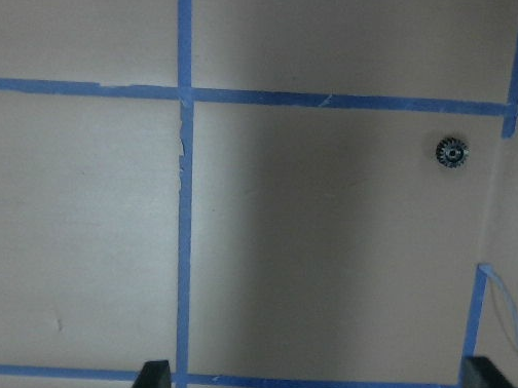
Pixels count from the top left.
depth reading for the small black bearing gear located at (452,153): 0.359 meters.
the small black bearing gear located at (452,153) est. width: 0.023 meters.
